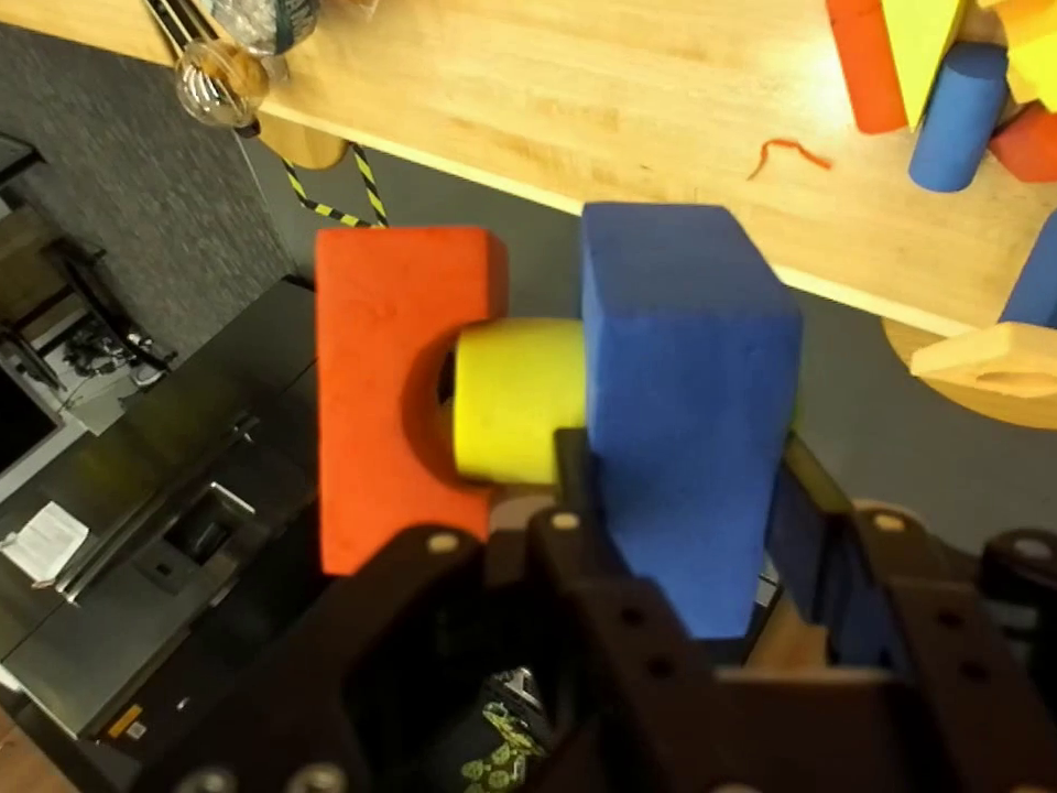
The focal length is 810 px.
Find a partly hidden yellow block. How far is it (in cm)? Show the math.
Pixel: (521, 372)
Edge pixels: (519, 318), (519, 482)
Span in the image = 482 − 318 = 164 px
True span ≈ 3.5 cm
Depth = focal length × true span ÷ span in the image = 810 × 3.5 ÷ 164 = 17.3 cm
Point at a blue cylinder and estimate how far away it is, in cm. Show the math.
Pixel: (971, 86)
Edge pixels: (927, 105), (993, 127)
Span in the image = √((993 − 927)² + (127 − 105)²) = 70 px
True span ≈ 3.8 cm
Depth = focal length × true span ÷ span in the image = 810 × 3.8 ÷ 70 = 44.0 cm
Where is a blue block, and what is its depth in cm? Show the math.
Pixel: (693, 321)
Edge pixels: (588, 421), (791, 421)
Span in the image = 791 − 588 = 203 px
True span ≈ 3.7 cm
Depth = focal length × true span ÷ span in the image = 810 × 3.7 ÷ 203 = 14.8 cm
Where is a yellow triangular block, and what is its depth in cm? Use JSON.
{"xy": [913, 31], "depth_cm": 44.2}
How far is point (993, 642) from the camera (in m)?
0.092
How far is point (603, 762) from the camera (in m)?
0.082
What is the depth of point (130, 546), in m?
2.472
